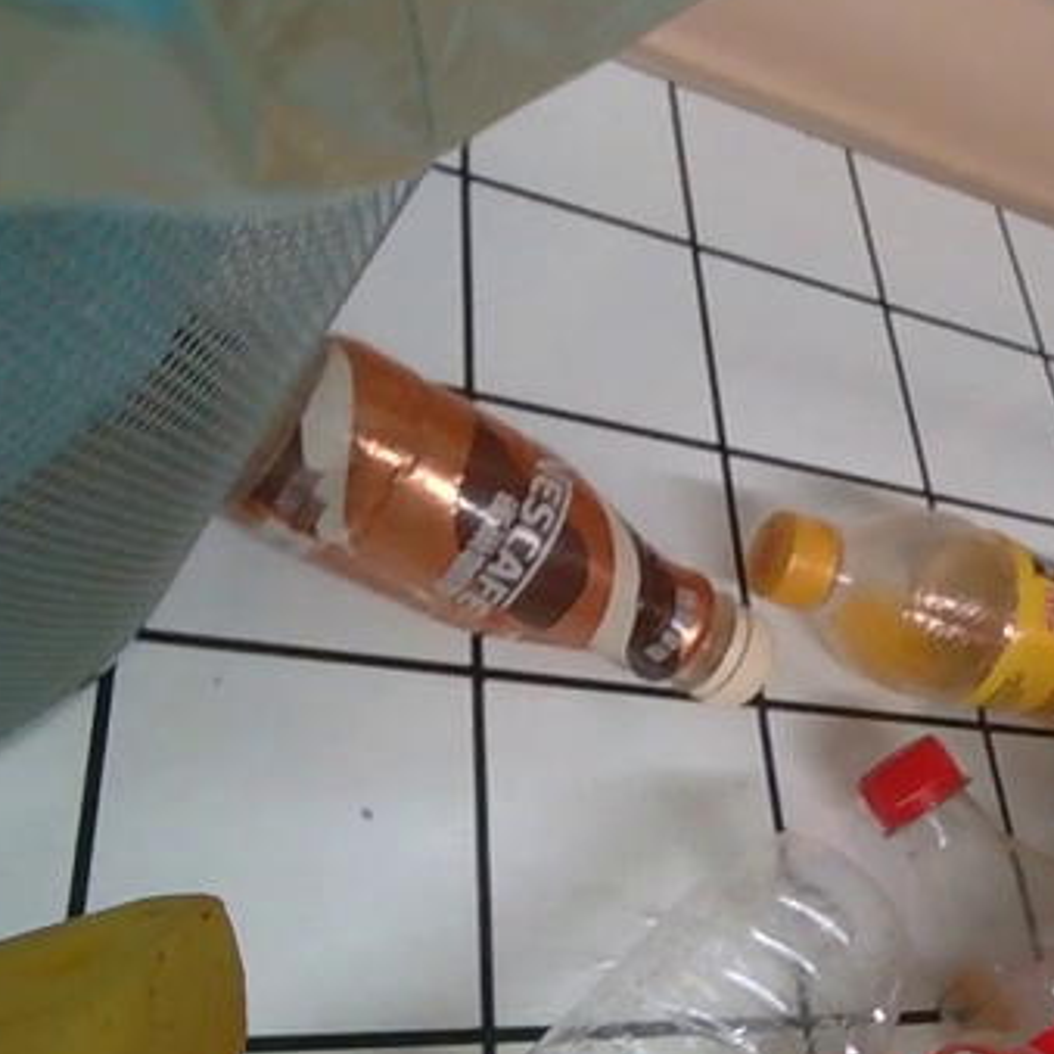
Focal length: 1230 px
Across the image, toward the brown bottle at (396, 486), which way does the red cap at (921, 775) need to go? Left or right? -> left
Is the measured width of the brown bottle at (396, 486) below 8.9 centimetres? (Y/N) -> Y
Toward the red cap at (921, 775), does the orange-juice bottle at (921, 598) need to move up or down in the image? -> down
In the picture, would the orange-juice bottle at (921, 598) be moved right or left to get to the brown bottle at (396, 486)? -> left
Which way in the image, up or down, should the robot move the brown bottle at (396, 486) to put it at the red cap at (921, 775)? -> down
